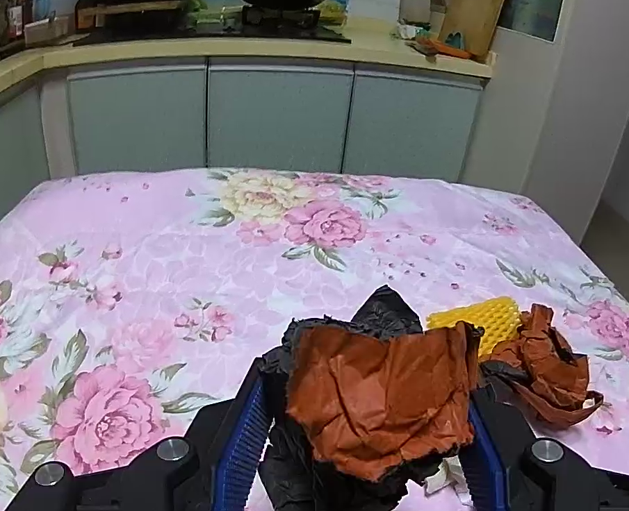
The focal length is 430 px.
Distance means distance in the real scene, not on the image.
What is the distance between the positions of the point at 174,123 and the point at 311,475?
1.02m

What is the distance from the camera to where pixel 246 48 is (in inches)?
36.53

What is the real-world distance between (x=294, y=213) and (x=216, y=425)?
34.5cm

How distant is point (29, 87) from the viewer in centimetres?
79.5

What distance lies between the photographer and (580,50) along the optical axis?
762mm

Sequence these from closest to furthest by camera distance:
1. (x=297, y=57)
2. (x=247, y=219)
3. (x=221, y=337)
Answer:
(x=221, y=337), (x=247, y=219), (x=297, y=57)

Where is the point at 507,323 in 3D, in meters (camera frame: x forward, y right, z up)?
(0.285, 0.139, -0.049)

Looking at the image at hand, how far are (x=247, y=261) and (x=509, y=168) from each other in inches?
35.15

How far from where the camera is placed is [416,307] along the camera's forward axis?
13.05 inches

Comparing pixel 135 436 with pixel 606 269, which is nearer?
pixel 135 436

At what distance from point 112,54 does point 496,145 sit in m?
1.01

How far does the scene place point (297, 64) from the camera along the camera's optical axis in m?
0.97

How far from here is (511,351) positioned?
0.26 meters

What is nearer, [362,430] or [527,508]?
[527,508]

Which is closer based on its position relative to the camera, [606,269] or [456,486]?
[456,486]

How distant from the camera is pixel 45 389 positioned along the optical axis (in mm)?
229

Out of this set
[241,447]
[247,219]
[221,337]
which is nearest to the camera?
[241,447]

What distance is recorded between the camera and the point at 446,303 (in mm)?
338

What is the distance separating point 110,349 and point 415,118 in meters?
1.03

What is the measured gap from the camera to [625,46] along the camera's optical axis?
0.76 m

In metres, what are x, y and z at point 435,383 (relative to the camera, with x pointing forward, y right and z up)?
(0.088, 0.026, -0.028)

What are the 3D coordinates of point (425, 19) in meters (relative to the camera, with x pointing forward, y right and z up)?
(1.330, 0.378, 0.848)

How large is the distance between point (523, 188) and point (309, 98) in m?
0.58
